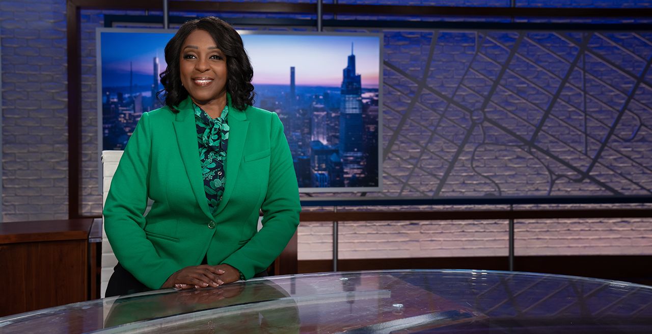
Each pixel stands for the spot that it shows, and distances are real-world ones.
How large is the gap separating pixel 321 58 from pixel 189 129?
2.46 m

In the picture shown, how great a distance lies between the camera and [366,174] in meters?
4.05

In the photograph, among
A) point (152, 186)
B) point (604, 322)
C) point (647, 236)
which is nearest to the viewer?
point (604, 322)

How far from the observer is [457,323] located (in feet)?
3.12

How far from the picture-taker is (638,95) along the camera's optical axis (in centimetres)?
432

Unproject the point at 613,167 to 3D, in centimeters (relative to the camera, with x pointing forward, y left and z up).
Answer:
(438, -216, 0)

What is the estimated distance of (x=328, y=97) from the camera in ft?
13.1

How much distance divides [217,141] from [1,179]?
312 cm

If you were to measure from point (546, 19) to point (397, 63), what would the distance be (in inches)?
45.4

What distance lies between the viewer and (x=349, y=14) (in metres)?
4.17

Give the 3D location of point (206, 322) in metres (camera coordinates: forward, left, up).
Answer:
(0.93, 0.19, -0.25)

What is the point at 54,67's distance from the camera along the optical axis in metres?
4.16

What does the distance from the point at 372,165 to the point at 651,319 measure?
3.07 m

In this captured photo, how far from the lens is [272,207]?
5.49 feet

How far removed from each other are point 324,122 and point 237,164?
244 centimetres

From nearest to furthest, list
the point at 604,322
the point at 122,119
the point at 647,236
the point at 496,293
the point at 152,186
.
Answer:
1. the point at 604,322
2. the point at 496,293
3. the point at 152,186
4. the point at 122,119
5. the point at 647,236

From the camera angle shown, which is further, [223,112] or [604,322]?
[223,112]

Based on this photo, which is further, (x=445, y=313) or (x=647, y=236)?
(x=647, y=236)

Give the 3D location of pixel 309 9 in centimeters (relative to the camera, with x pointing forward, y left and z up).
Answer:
(410, 12, 110)

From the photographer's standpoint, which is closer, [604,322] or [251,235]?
[604,322]

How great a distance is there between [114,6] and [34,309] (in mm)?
2361

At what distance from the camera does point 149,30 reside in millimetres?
3834

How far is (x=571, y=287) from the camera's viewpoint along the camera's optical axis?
49.6 inches
